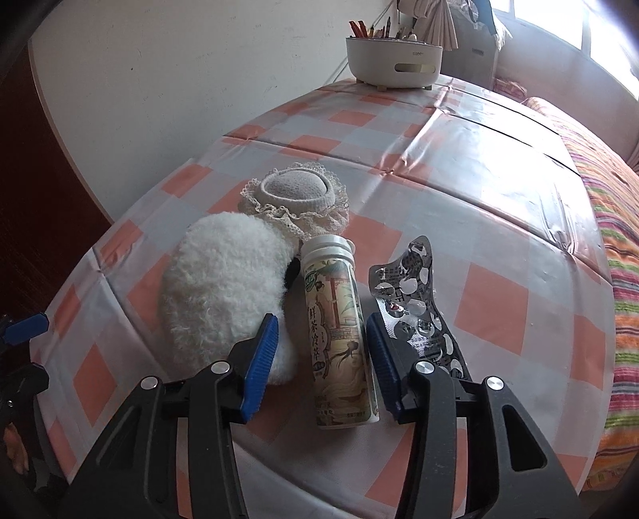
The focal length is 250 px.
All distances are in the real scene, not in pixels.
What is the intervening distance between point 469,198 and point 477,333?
134 mm

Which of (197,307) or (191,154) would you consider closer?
(197,307)

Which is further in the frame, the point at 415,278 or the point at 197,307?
the point at 415,278

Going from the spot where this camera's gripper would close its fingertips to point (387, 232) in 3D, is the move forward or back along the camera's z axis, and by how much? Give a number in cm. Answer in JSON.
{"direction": "forward", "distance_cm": 5.2}

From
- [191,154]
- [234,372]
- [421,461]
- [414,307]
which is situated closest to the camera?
[421,461]

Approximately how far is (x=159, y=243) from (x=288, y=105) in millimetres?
331

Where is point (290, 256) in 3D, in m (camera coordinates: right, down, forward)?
(-0.018, -0.003, 0.142)

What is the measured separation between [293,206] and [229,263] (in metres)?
0.055

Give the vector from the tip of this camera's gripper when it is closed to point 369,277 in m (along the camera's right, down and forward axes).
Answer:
(0.028, -0.027, 0.018)

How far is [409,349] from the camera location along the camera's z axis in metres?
0.087

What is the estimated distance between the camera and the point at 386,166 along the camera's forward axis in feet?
0.764

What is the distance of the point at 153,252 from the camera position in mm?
192

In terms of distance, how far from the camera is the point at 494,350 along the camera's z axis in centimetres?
11.9

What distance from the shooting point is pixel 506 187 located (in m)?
0.207

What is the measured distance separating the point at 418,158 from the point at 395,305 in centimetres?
18.3

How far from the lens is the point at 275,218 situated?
0.144 meters

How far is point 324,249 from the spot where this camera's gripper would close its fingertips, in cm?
4.3

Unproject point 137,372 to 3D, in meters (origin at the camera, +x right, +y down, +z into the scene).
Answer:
(-0.133, 0.080, 0.126)

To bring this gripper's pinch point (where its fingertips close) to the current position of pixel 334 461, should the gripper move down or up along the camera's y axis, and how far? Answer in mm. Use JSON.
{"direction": "down", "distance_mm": 66}

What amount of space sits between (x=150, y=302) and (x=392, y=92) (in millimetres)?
527

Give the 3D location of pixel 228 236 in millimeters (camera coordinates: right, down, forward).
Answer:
(-49, -13, 123)

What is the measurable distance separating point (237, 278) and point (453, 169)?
24.1 centimetres

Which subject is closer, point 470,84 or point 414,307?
point 414,307

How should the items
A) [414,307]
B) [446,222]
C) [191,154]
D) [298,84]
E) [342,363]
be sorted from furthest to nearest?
[298,84] → [191,154] → [446,222] → [414,307] → [342,363]

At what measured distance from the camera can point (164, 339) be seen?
0.142 m

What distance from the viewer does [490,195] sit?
0.200m

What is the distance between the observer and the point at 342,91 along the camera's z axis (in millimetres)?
406
